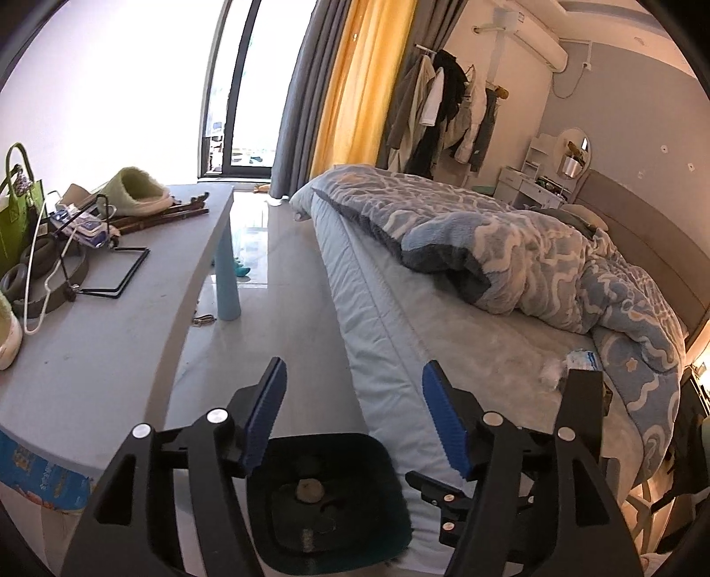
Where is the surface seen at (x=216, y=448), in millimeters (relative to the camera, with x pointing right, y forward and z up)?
(-39, 62, -44)

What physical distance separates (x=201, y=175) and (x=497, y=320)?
7.514ft

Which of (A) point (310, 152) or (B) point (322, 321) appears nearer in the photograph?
(B) point (322, 321)

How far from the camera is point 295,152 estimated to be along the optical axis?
1656mm

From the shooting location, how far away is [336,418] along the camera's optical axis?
0.694 metres

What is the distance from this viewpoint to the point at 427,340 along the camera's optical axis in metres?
0.385

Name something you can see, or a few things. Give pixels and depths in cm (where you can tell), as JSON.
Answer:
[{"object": "dark teal trash bin", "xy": [391, 480], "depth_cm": 34.3}, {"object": "crumpled wad", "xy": [309, 489], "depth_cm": 48.6}, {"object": "bed", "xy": [444, 320], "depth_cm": 40.5}, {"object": "grey table", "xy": [110, 337]}, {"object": "small blue-white packet", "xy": [584, 357]}]

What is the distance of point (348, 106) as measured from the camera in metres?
1.483

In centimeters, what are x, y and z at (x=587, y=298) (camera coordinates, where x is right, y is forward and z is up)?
(58.2, 48.9, -0.9)

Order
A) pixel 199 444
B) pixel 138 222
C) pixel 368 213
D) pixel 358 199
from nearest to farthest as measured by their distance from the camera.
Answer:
pixel 199 444 < pixel 138 222 < pixel 368 213 < pixel 358 199

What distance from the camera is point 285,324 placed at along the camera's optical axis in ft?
3.064

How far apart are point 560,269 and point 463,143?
1.763 m

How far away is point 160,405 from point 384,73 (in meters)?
2.026

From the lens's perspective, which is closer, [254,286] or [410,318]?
[410,318]

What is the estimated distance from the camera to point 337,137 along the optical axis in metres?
1.619

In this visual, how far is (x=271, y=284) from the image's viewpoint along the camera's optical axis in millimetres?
1085

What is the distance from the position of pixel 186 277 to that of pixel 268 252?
0.967 meters

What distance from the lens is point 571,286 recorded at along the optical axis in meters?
0.454
